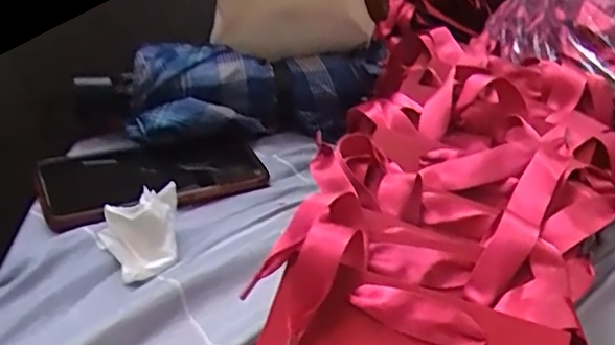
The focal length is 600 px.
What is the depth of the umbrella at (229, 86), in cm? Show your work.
Edges: (75, 84), (375, 82)
Real size ≈ 26.7 cm
Size in the image = √((375 - 75)² + (84 - 82)²) = 300 px
Depth = focal length · real size / size in the image = 600 · 26.7 / 300 = 53.4 cm
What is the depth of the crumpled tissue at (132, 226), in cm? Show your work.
Edges: (144, 185), (144, 280)
Real size ≈ 6.1 cm
Size in the image = 280 - 185 = 95 px
Depth = focal length · real size / size in the image = 600 · 6.1 / 95 = 38.5 cm
